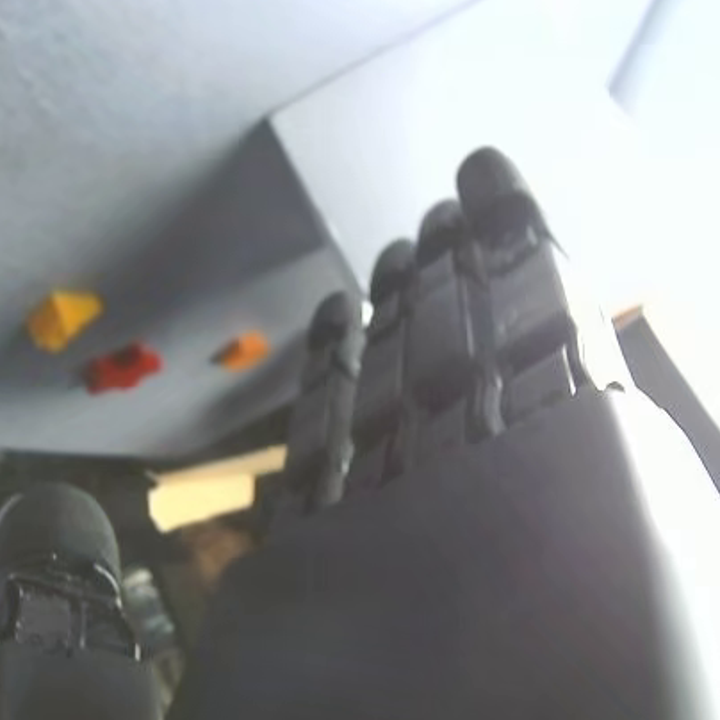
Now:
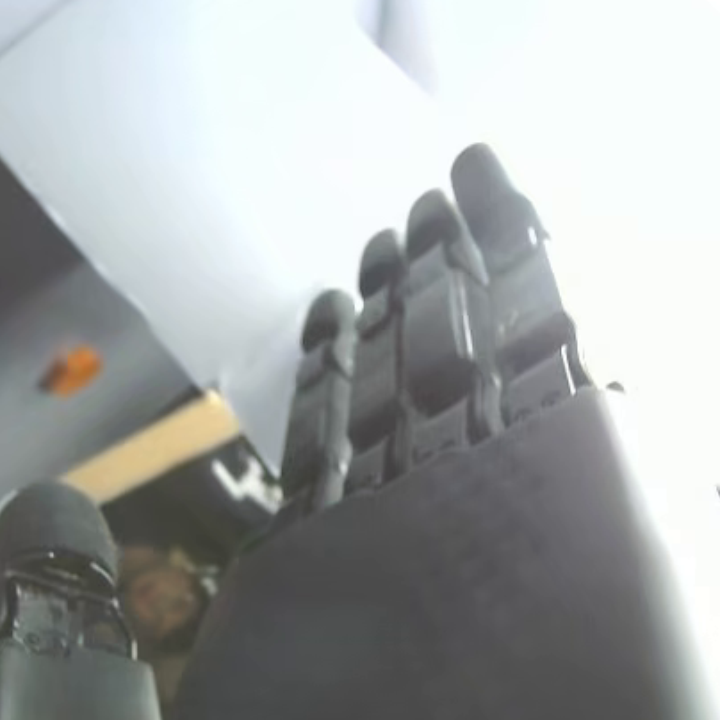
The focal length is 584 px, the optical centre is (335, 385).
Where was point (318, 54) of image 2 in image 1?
[587, 136]
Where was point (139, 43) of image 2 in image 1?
[432, 101]
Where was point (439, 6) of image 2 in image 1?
[673, 93]
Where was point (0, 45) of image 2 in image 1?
[317, 82]
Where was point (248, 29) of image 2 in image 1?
[529, 104]
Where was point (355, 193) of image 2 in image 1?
[598, 263]
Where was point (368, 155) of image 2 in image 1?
[615, 233]
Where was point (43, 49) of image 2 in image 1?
[351, 91]
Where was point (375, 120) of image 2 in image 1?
[628, 203]
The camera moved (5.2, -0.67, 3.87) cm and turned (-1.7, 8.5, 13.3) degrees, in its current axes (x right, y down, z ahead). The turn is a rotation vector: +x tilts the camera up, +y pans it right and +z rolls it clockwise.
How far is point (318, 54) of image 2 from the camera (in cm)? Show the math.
In image 1: (587, 136)
Lens distortion: small
Without the rotation = (587, 136) rotated by (1.7, -8.5, -13.3) degrees = (431, 86)
Parallax in x = 431 - 318 = 113 px
Pixels from centre = 431 - 335 = 96 px
Depth = (focal length * move right - pixels from centre * move ahead) / parallax = (584 * 5.2 - 96 * 3.87) / 113 = (3036.8 - 371.52) / 113 = 2665.28 / 113 = 23.6 cm
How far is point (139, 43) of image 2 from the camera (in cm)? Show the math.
In image 1: (432, 101)
Lens distortion: small
Without the rotation = (432, 101) rotated by (1.7, -8.5, -13.3) degrees = (276, 76)
Parallax in x = 276 - 139 = 137 px
Pixels from centre = 276 - 335 = -59 px
Depth = (focal length * move right - pixels from centre * move ahead) / parallax = (584 * 5.2 - (-59) * 3.87) / 137 = (3036.8 - (-228.33)) / 137 = 3265.13 / 137 = 23.8 cm
